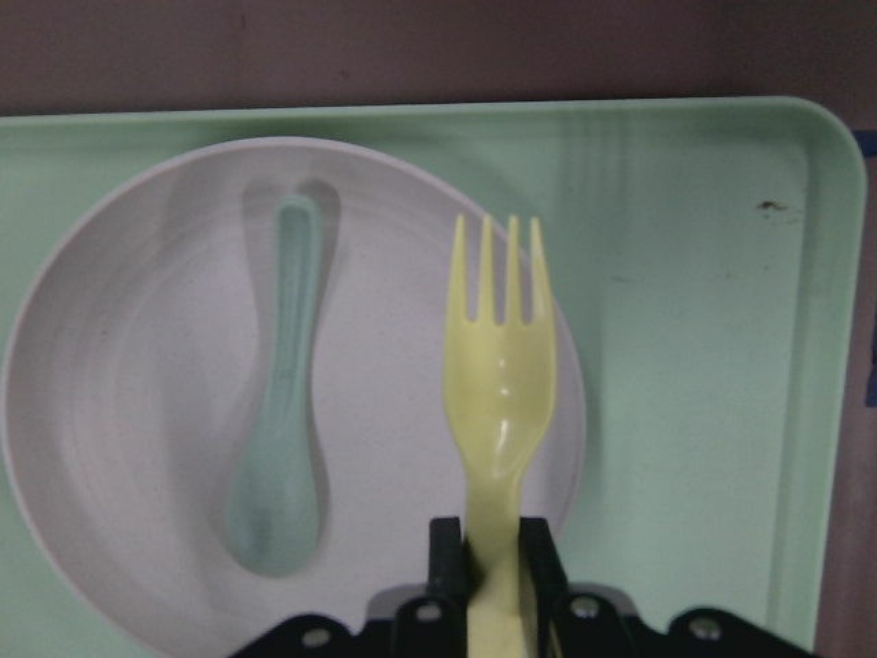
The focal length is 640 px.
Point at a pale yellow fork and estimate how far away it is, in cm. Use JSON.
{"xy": [500, 362], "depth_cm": 15.4}
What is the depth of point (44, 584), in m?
0.26
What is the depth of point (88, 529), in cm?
24.5
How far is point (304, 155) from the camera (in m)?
0.21
